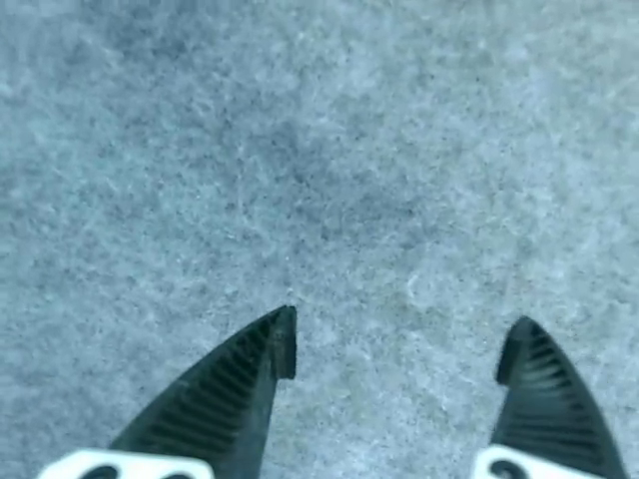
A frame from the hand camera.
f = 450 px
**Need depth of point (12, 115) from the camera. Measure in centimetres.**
14.2

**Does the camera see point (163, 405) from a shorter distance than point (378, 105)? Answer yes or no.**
Yes

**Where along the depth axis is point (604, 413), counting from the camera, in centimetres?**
15.4

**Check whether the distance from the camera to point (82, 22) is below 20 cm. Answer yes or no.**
Yes

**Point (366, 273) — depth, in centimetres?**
14.7

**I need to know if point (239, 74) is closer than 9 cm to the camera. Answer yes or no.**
No

